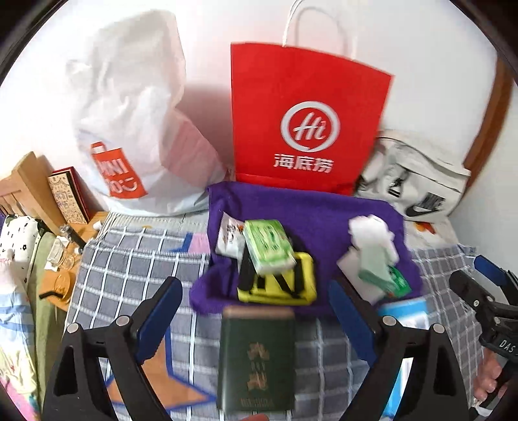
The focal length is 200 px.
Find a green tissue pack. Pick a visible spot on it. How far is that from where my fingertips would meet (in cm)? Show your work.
Where the fingertips would meet: at (255, 276), depth: about 13.1 cm
Green tissue pack: at (269, 246), depth: about 25.2 cm
Ahead = object depth - fingertip depth = 25.2 - 13.1 = 12.1 cm
Right of the fingertips: about 1.7 cm
Down from the fingertips: about -0.7 cm
Distance = sqrt(ahead^2 + right^2 + down^2) = sqrt(12.1^2 + 1.7^2 + (-0.7)^2) = 12.2 cm
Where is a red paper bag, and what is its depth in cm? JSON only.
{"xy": [308, 123], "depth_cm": 25.1}
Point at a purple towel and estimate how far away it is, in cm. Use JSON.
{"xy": [308, 207], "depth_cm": 35.3}
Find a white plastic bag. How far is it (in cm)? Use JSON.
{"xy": [129, 130], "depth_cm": 17.5}
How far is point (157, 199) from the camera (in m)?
0.277
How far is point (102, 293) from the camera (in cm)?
23.8
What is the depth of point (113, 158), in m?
0.196
